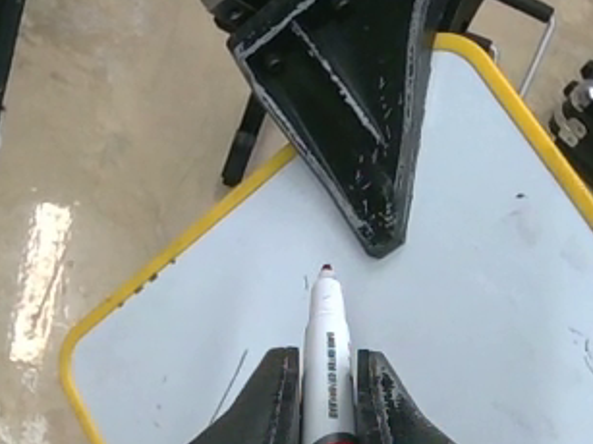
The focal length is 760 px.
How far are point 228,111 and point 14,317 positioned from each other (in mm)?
186

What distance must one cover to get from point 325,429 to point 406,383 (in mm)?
132

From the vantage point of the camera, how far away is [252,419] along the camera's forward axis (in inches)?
4.02

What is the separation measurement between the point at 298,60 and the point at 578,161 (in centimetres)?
32.5

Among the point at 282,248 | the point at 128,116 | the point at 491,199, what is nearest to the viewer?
the point at 491,199

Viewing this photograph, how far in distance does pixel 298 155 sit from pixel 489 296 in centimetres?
8.4

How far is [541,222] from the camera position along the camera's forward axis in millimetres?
230

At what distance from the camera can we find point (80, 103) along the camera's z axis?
0.493m

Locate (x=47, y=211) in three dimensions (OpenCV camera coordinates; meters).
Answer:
(-0.147, -0.006, 0.460)

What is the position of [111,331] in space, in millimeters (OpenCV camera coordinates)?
(-72, 43, 300)

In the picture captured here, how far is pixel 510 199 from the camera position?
234 millimetres

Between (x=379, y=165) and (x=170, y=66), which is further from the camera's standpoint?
(x=170, y=66)

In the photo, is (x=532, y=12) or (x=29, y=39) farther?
(x=29, y=39)

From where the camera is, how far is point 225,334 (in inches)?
10.88

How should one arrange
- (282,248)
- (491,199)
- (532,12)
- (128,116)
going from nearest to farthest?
1. (491,199)
2. (282,248)
3. (532,12)
4. (128,116)

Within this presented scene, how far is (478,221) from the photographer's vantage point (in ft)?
0.782

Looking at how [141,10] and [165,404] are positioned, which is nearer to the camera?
[165,404]

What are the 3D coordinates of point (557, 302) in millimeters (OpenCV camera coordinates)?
(79, 24, 226)

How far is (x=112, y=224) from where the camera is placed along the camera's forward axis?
18.22 inches

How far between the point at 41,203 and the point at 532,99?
1.128 ft

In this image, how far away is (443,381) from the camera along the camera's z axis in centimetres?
24.0

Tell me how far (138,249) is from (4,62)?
15.0 centimetres

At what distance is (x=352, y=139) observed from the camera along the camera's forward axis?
25.1cm
